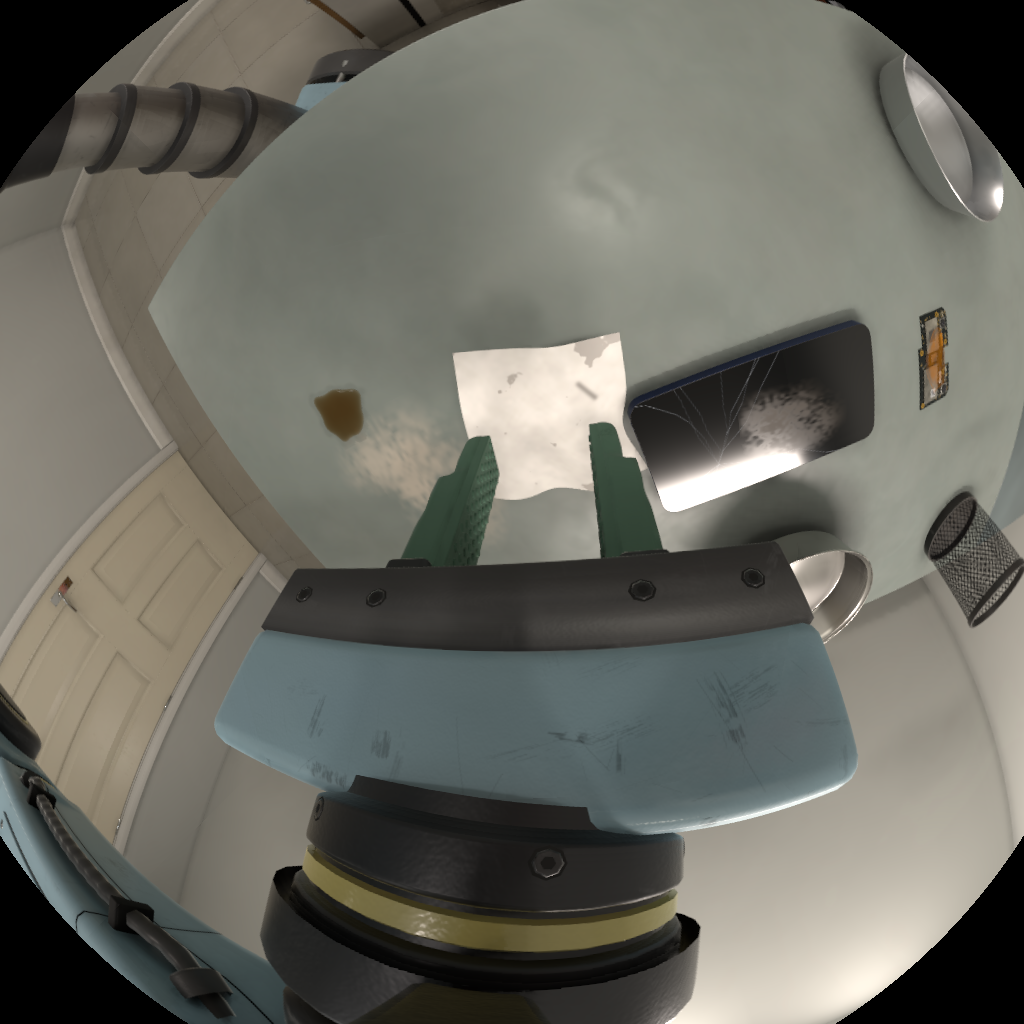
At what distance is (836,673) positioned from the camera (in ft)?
1.954

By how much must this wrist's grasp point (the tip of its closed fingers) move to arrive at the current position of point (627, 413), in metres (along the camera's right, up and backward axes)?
(0.045, 0.023, -0.021)

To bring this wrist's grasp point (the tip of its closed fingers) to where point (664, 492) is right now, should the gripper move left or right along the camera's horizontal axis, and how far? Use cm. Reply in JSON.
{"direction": "right", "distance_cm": 7.2}

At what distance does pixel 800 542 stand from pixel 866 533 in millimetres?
103

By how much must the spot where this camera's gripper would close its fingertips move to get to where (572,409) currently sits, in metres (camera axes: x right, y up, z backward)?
(0.017, 0.025, -0.024)

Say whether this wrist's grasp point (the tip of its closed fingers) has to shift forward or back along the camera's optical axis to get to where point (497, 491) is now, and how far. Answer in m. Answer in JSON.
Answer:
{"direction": "forward", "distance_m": 0.062}

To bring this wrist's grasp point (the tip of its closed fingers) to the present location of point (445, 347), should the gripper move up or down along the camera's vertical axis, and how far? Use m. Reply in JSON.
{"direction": "up", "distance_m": 0.053}

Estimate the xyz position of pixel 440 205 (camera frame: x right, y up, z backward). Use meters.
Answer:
(-0.031, 0.134, -0.118)

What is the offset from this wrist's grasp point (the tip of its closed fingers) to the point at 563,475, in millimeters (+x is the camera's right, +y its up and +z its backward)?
(16, -6, -50)

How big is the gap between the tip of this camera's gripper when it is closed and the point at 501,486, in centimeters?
6.3

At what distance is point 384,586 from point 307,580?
0.023 m

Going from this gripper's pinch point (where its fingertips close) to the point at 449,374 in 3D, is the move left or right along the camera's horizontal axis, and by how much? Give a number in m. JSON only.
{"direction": "left", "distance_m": 0.044}

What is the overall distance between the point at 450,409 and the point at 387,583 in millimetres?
131

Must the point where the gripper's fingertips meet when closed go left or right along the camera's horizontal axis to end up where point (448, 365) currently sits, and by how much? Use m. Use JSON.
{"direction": "left", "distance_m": 0.044}

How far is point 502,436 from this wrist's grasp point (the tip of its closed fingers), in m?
0.044

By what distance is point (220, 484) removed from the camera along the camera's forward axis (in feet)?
4.907

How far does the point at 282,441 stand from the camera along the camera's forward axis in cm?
20.6

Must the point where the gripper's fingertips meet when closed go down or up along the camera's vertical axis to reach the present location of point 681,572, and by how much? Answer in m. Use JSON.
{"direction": "down", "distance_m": 0.037}

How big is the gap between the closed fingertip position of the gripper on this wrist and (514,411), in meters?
0.039

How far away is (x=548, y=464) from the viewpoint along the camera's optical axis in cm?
19.6
